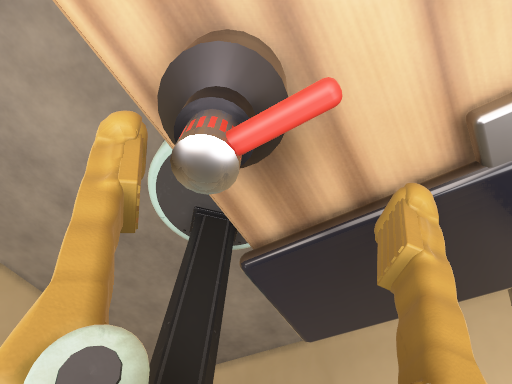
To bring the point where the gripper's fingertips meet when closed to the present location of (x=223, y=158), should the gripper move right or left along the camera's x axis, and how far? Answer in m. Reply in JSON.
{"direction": "left", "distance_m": 0.018}

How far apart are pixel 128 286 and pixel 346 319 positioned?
54.35 inches

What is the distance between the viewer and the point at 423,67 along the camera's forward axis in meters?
0.182

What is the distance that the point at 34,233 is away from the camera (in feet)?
4.253

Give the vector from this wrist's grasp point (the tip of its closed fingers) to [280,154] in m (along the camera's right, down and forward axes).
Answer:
(0.011, -0.019, 0.082)

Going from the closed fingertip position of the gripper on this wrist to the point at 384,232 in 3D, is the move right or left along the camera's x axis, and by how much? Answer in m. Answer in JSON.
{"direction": "right", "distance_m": 0.045}

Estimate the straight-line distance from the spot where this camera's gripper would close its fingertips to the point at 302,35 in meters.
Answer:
0.091

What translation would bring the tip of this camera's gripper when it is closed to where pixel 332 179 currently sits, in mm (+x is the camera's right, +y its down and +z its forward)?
(48, -3, 91)

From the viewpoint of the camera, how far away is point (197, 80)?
146 millimetres

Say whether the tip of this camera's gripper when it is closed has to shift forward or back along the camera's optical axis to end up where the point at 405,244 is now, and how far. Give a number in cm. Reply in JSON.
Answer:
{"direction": "back", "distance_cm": 3.1}

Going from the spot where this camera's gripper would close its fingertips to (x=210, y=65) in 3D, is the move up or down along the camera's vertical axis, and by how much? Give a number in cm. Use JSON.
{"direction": "up", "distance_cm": 5.1}

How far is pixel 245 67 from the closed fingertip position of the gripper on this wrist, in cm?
5.3

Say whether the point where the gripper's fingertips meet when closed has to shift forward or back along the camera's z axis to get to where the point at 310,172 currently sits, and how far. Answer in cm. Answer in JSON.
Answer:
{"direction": "forward", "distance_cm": 8.9}

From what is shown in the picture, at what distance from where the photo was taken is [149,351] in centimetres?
176.8

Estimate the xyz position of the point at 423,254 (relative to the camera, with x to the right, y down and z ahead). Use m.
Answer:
(0.053, 0.020, 0.102)

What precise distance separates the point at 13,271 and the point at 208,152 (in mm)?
1736

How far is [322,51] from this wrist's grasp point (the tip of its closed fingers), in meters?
0.090

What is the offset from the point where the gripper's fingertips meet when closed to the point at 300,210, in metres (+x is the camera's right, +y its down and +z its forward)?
(0.028, 0.020, 0.108)

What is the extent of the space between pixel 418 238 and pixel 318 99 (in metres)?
0.057

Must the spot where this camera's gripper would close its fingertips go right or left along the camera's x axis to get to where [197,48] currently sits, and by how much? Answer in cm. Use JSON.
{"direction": "left", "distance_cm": 3.3}
